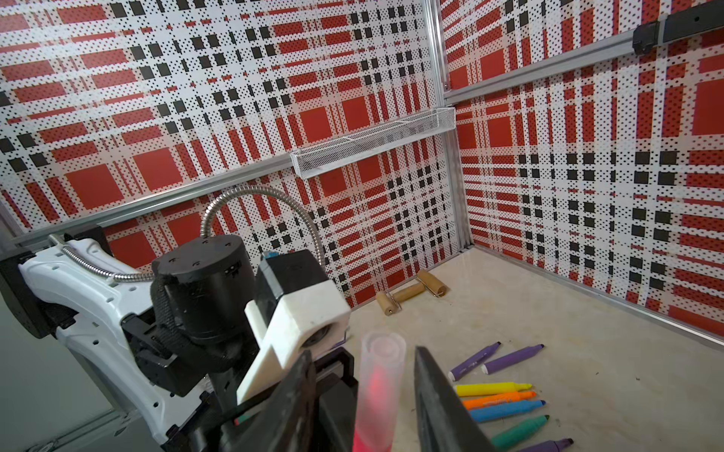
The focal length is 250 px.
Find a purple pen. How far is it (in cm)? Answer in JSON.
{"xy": [529, 352], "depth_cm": 46.1}
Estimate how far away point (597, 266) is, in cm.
57.0
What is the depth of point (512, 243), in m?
0.755
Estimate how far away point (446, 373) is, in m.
0.478
